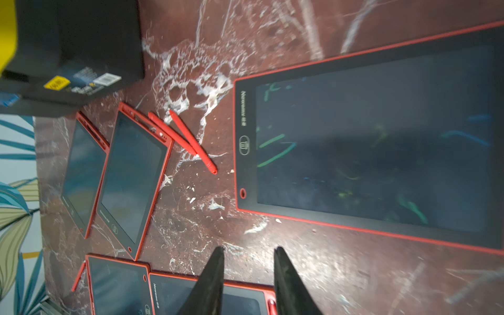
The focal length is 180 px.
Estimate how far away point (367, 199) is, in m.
0.152
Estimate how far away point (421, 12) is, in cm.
13.4
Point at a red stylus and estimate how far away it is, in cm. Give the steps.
Location: (179, 122)
Opposite edges: (169, 109), (216, 173)
Size in the image = sqrt((216 - 169)**2 + (173 - 109)**2) = 79 px
Actual size ~ 11.4 cm
Depth = focal length * actual size / size in the image = 180 * 11.4 / 79 = 26.0 cm
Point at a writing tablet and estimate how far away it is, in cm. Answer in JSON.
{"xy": [90, 145], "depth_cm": 36.4}
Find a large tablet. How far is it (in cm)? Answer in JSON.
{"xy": [370, 143], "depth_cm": 14.9}
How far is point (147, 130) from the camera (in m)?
0.279
